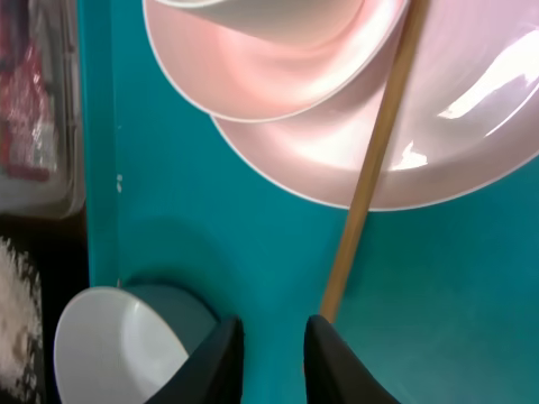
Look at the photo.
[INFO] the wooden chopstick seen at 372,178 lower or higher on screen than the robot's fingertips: higher
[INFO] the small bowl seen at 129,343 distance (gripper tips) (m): 0.207
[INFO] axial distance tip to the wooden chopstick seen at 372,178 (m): 0.075
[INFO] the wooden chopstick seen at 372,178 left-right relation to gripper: right
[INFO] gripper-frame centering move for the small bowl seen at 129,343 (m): 0.103 left, then 0.131 down
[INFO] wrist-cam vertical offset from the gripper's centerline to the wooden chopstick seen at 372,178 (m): 0.014 up
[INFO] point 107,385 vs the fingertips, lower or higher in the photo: lower
